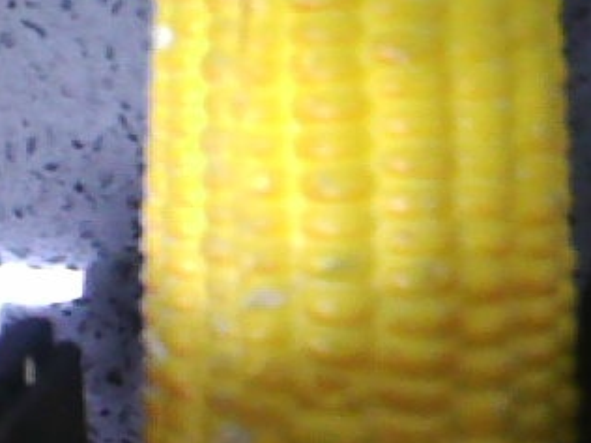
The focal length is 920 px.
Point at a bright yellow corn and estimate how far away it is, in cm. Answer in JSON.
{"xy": [358, 305], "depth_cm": 9.0}
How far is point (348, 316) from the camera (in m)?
0.09
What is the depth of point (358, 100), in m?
0.09
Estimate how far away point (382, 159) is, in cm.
9.0
